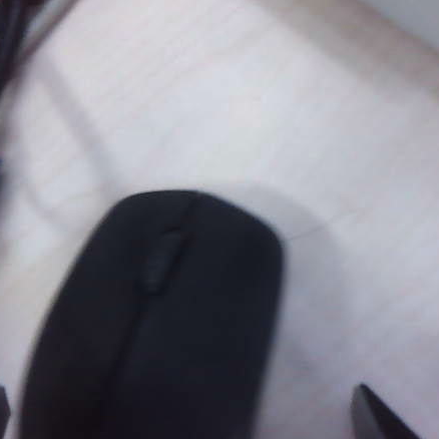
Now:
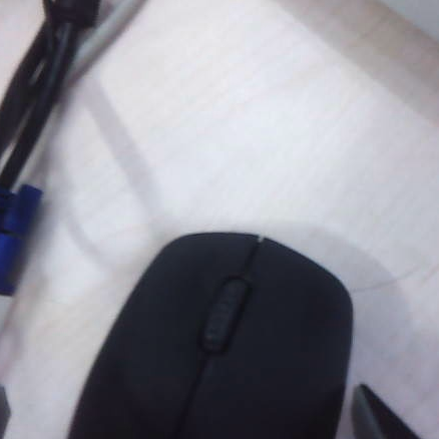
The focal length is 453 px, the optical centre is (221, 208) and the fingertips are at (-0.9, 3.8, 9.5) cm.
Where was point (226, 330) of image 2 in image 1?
[163, 275]
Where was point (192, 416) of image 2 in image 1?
[132, 353]
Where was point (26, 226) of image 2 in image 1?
out of view
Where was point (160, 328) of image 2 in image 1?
[105, 276]
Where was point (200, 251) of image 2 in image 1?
[145, 207]
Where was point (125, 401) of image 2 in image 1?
[73, 343]
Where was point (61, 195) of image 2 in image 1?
[19, 165]
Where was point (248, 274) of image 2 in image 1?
[186, 225]
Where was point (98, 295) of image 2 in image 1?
[56, 255]
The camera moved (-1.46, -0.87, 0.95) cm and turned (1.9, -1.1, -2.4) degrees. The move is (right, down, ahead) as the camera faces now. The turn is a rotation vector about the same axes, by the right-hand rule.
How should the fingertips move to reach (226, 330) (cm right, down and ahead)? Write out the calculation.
In image 1: (163, 275)
Lens distortion: small
Corrected for the turn = (163, 275) rotated by (-1.9, 1.1, 2.4) degrees = (168, 288)
Disparity in x = 168 - 226 = -58 px
Pixels from centre = 168 - 221 = -53 px
Depth = (focal length · move right - pixels from centre · move ahead) / disparity = (453 · (-1.46) - (-53) · 0.95) / (-58) = (-661.38 - (-50.35)) / (-58) = -611.03 / (-58) = 10.5 cm
Right of the camera = (x - centre x) · depth / focal length = (226 - 221) · 10.5 / 453 = 0.1 cm
Down from the camera = (y - centre y) · depth / focal length = (330 - 208) · 10.5 / 453 = 2.8 cm
From the fingertips = (right, down, depth) - fingertips = (0.1, 2.8, 10.5) - (-0.9, 3.8, 9.5) = (1.0, -1.0, 1.0) cm
Is that point where the fingertips would close? maybe
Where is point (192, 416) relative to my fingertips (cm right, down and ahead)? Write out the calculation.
In image 1: (132, 353)
Lens distortion: small
Corrected for the turn = (132, 353) rotated by (-1.9, 1.1, 2.4) degrees = (134, 365)
Disparity in x = 134 - 192 = -58 px
Pixels from centre = 134 - 221 = -87 px
Depth = (focal length · move right - pixels from centre · move ahead) / disparity = (453 · (-1.46) - (-87) · 0.95) / (-58) = (-661.38 - (-82.65)) / (-58) = -578.73 / (-58) = 10.0 cm
Right of the camera = (x - centre x) · depth / focal length = (192 - 221) · 10.0 / 453 = -0.6 cm
Down from the camera = (y - centre y) · depth / focal length = (416 - 208) · 10.0 / 453 = 4.6 cm
From the fingertips = (right, down, depth) - fingertips = (-0.6, 4.6, 10.0) - (-0.9, 3.8, 9.5) = (0.3, 0.8, 0.5) cm
Is that point where the fingertips would close? yes
